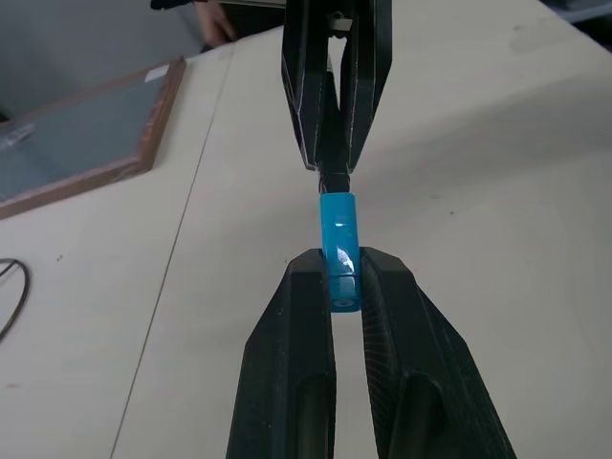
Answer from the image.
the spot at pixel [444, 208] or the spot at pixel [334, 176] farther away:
the spot at pixel [444, 208]
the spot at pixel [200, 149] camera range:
40.1 centimeters
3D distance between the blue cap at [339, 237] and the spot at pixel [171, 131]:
41.0 centimeters
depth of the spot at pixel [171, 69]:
56.9 centimeters
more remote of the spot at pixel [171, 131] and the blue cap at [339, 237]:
the spot at pixel [171, 131]
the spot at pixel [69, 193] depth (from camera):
41.0 centimeters
